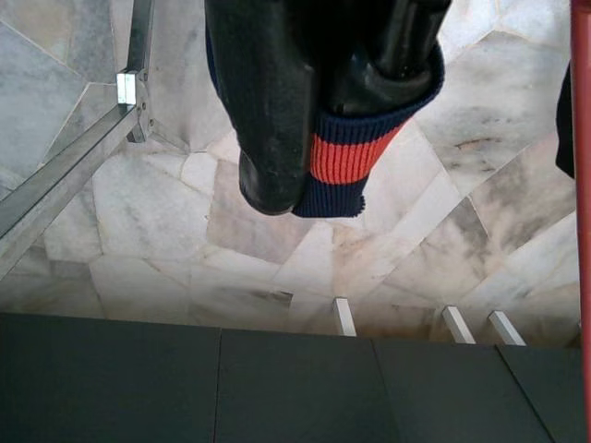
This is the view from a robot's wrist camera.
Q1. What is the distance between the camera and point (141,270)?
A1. Close to 979 mm.

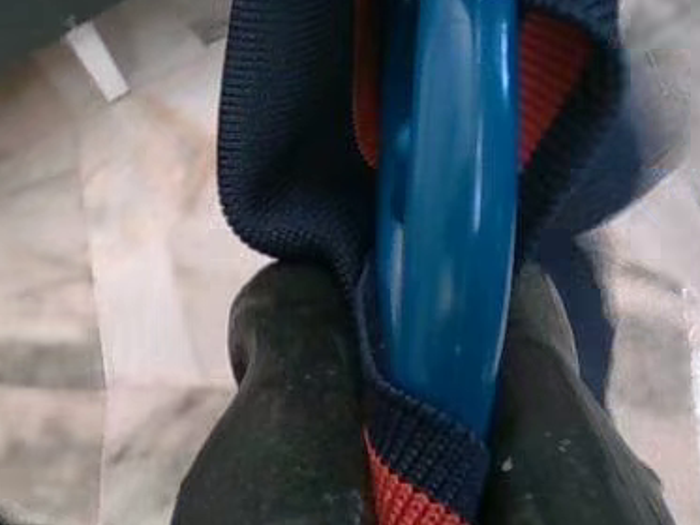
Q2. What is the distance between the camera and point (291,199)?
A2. Close to 85 mm.

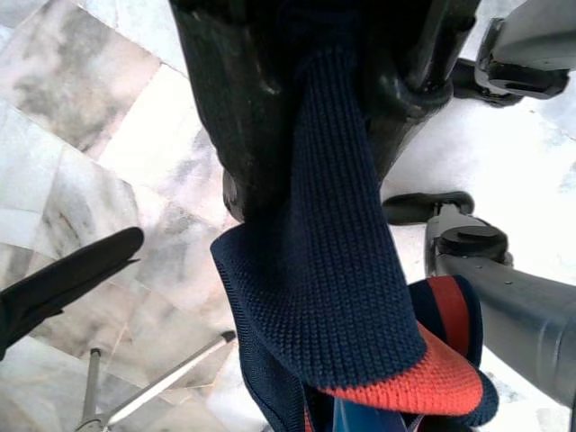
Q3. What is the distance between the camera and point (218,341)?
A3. Close to 929 mm.

